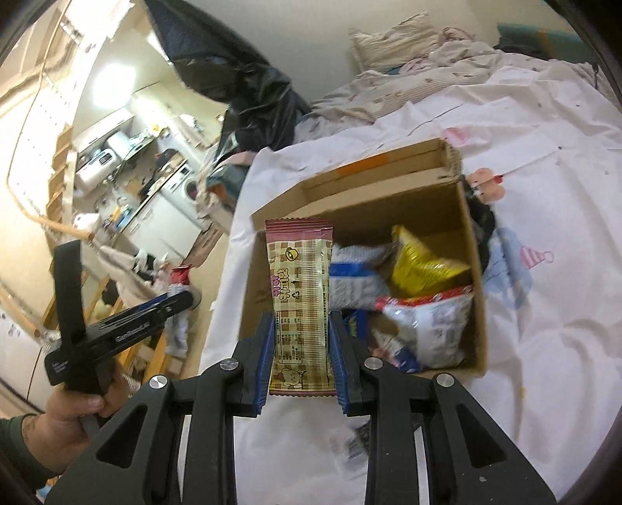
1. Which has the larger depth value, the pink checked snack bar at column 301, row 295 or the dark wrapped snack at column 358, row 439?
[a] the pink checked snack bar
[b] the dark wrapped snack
[b]
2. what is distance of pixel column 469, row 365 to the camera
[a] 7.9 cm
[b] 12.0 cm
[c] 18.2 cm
[c]
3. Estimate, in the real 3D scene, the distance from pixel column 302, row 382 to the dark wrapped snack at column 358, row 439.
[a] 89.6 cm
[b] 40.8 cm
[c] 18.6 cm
[c]
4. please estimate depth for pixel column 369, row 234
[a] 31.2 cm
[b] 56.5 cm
[a]
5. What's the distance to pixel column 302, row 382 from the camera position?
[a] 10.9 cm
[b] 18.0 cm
[a]
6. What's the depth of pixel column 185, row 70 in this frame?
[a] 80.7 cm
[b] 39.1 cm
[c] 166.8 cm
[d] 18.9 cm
[a]
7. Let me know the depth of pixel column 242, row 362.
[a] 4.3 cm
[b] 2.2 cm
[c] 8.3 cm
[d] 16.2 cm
[c]
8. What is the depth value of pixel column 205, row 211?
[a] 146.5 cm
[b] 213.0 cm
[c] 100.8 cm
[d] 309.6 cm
[c]
